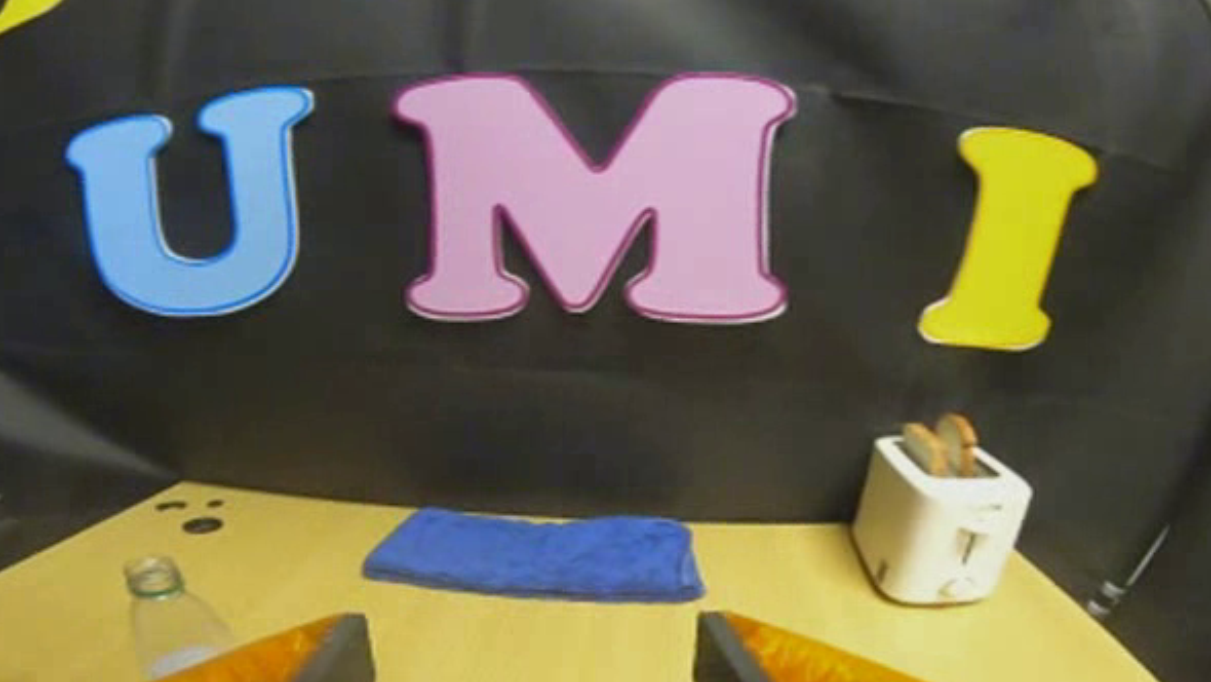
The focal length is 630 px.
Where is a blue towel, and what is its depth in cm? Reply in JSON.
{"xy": [616, 559], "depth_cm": 67.8}
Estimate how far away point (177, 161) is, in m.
0.553
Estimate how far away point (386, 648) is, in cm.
52.9
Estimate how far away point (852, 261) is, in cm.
53.6
